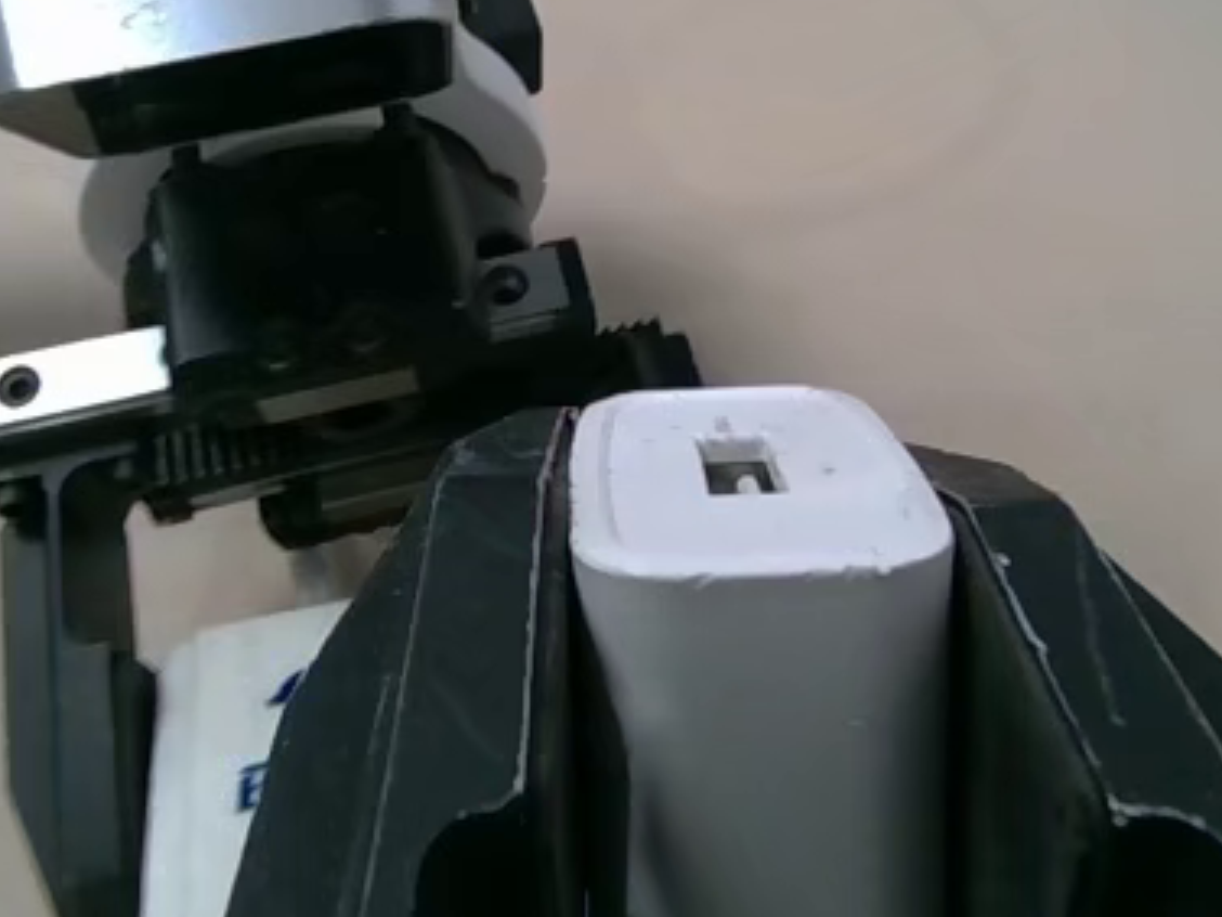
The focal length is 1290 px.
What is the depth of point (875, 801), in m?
0.071
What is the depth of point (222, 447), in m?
0.162
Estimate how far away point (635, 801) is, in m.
0.071
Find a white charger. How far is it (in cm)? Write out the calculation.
Location: (752, 697)
Opposite edges: (619, 726), (944, 726)
Apparent size = 944 - 619 = 325 px
True size: about 1.8 cm
Distance = focal length * true size / apparent size = 1290 * 1.8 / 325 = 7.1 cm
